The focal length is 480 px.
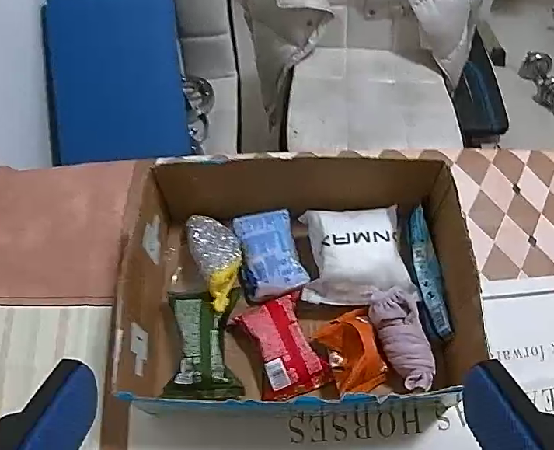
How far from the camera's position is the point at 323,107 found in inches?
43.12

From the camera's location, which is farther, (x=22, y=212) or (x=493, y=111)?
(x=493, y=111)

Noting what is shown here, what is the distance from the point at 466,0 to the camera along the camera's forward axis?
102.1 cm

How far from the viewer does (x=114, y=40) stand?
3.032 ft

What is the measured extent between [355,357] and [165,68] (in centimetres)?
76.0

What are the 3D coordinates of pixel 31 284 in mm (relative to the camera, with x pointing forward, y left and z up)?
(547, 313, -75)

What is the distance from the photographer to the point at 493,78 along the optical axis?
1.570 metres

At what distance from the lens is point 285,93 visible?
3.746ft

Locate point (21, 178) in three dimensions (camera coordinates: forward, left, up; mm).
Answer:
(636, 382, 70)

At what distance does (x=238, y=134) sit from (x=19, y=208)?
0.573 m

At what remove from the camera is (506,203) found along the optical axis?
59.6 cm

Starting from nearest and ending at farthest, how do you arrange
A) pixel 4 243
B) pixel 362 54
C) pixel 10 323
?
pixel 10 323
pixel 4 243
pixel 362 54

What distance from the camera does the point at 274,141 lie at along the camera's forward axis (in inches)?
54.67

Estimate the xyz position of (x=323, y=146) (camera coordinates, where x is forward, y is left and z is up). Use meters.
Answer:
(1.035, -0.103, 0.173)

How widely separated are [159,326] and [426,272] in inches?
11.86

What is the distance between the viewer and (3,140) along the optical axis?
77.7 cm

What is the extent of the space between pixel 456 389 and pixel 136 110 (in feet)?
2.761

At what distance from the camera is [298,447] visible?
44.8 cm

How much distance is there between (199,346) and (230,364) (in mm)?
54

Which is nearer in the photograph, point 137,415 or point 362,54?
point 137,415

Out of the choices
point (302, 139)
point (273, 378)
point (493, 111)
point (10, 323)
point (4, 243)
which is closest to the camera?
point (273, 378)

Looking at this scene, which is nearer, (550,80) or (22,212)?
(22,212)

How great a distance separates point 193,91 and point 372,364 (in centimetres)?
89.1
